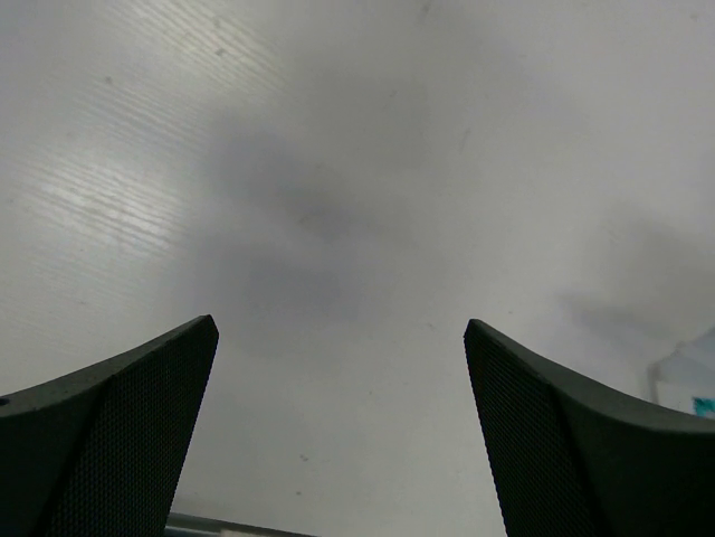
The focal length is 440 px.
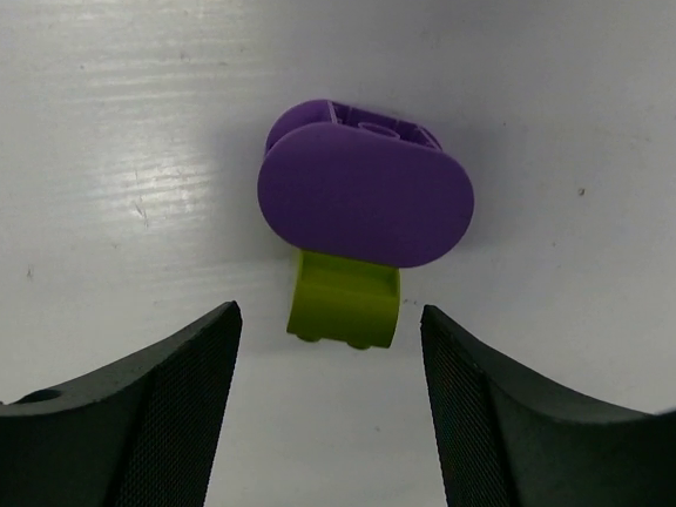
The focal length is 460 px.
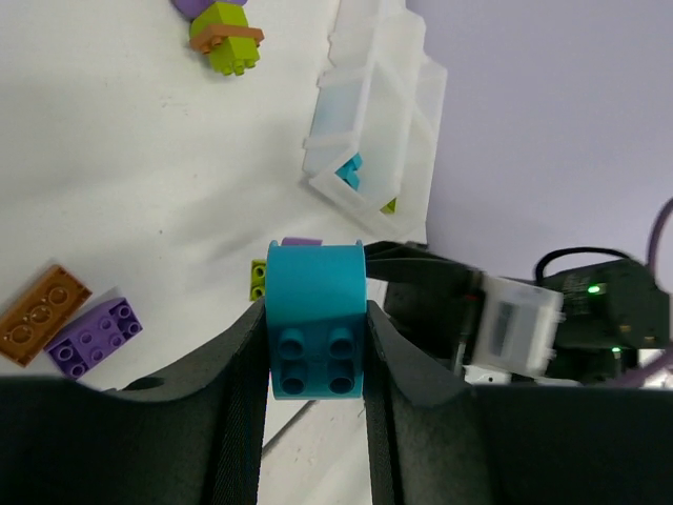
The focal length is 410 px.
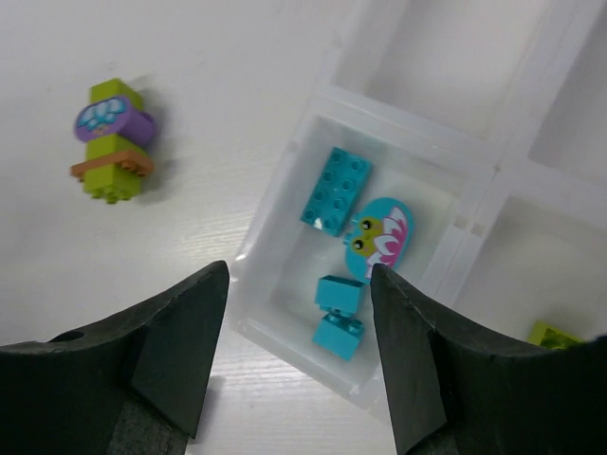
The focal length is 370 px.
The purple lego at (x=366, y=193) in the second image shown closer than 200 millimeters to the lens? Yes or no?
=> Yes
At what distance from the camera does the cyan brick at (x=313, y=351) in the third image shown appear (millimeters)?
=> It's roughly 127 millimeters from the lens.
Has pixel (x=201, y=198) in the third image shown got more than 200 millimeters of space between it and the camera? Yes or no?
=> Yes
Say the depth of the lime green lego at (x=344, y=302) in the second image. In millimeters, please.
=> Close to 134 millimeters.
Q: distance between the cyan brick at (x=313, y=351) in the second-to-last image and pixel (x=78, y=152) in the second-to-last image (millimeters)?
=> ~270 millimeters
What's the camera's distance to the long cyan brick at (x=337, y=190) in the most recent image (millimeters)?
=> I'd estimate 284 millimeters.
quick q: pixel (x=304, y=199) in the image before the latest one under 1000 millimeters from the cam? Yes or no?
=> Yes
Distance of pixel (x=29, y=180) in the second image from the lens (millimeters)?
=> Looks like 152 millimeters.
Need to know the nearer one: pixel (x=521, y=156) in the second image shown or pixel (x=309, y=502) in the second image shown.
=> Pixel (x=521, y=156) in the second image shown is closer to the camera.
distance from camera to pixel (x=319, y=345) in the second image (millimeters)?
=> Pixel (x=319, y=345) in the second image sits about 194 millimeters away.
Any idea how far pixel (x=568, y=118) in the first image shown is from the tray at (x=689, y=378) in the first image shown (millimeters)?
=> Best guess: 302 millimeters.
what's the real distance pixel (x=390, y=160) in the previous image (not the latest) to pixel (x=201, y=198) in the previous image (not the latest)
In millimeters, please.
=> approx 284 millimeters
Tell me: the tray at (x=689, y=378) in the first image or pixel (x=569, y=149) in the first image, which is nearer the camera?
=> Pixel (x=569, y=149) in the first image is closer to the camera.
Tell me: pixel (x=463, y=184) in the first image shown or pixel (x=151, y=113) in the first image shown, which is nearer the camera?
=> Pixel (x=151, y=113) in the first image shown.
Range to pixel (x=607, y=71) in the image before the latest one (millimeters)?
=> Pixel (x=607, y=71) in the image before the latest one sits about 649 millimeters away.
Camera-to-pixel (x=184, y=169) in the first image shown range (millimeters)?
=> It's 275 millimeters away.
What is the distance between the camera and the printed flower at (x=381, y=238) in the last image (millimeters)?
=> Depth: 261 millimeters.
